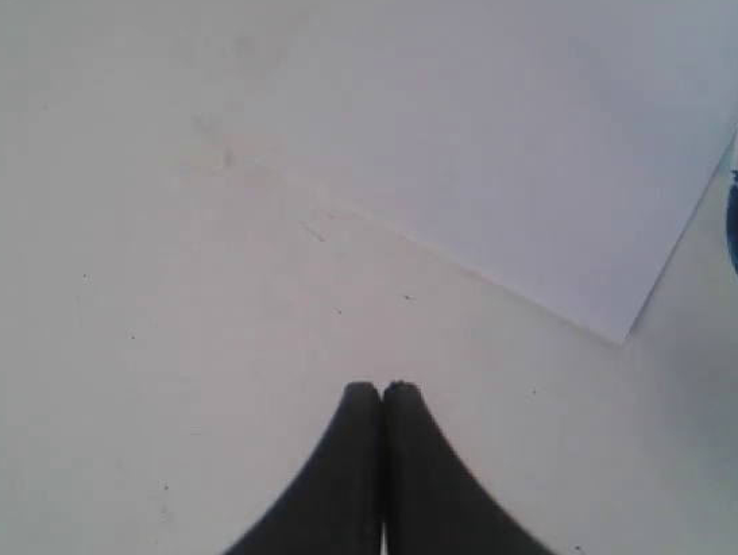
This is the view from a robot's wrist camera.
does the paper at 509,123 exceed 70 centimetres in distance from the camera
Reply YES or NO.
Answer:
NO.
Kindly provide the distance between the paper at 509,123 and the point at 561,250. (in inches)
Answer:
About 2.6 inches, straight-line.
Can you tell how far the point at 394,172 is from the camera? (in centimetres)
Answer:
It's roughly 30.9 centimetres from the lens.
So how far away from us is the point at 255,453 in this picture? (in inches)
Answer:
About 11.0 inches from the camera.
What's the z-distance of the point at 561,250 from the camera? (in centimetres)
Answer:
27.8 centimetres from the camera.
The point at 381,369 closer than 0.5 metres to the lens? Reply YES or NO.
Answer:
YES.
